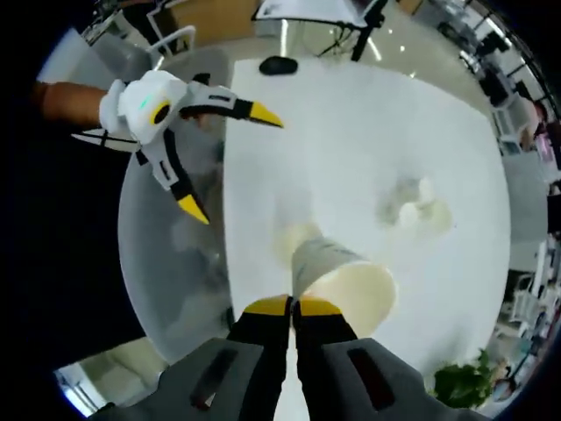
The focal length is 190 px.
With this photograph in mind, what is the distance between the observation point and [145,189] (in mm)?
241

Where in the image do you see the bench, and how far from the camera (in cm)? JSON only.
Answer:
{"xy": [368, 132], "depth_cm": 37.4}

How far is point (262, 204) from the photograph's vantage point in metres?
0.353

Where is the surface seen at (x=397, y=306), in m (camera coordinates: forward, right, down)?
(0.347, 0.256, 0.222)

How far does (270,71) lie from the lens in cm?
36.6

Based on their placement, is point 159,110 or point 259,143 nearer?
point 159,110

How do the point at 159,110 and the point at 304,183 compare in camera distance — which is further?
the point at 304,183

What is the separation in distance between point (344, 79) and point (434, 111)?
32.2cm

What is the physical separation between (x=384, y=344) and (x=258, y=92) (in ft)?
2.284

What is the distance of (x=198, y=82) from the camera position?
159 mm

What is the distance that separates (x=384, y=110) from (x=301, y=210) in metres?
0.344

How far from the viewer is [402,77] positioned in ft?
1.308

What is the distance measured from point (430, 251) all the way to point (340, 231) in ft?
0.854

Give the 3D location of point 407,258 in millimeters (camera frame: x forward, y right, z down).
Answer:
(356, 269, 103)

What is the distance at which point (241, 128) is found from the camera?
1.193 ft

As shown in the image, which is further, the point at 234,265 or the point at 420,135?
the point at 420,135

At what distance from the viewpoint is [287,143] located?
14.33 inches

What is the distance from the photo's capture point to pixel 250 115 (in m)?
0.195
